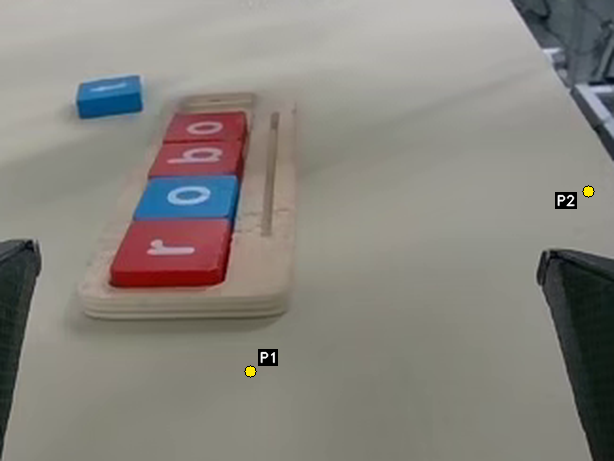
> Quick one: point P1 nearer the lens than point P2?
Yep
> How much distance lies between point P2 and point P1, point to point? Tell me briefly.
It comes to 14.9 centimeters.
